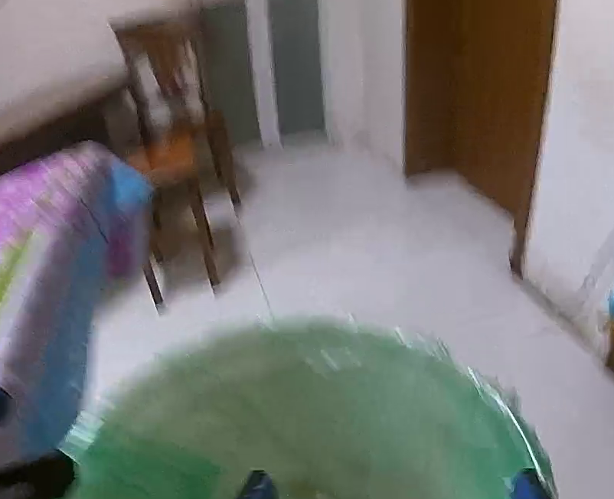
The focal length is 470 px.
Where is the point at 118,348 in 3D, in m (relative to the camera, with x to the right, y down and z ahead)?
(-0.635, 0.294, 1.450)

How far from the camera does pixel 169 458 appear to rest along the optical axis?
247 millimetres

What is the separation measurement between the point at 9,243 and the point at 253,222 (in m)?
1.601

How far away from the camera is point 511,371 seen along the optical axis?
115.0 centimetres

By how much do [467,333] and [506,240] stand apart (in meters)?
0.567

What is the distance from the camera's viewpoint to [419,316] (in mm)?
1383

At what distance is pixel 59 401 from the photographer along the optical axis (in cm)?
35.9

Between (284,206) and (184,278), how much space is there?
1.968 feet

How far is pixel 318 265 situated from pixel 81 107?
118.2 cm

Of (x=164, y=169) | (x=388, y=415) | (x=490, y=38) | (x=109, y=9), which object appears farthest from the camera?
(x=109, y=9)

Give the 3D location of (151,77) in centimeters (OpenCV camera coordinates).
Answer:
(-79.0, -87.9, 215.2)

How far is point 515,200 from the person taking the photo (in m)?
1.778

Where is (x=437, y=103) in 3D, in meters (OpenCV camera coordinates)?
(0.561, -0.689, 2.033)

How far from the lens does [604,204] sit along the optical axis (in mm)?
1034

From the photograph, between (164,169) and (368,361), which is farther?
(164,169)

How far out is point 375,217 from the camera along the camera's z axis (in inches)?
75.91

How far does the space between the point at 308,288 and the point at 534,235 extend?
0.761 metres

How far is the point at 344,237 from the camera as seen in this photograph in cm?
181.7

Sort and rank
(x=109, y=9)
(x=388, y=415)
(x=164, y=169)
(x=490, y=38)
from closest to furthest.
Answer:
(x=388, y=415)
(x=164, y=169)
(x=490, y=38)
(x=109, y=9)

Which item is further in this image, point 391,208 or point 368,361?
point 391,208

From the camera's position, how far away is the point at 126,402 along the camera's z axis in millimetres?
231

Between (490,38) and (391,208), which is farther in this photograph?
(391,208)

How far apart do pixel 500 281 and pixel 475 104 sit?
33.91 inches
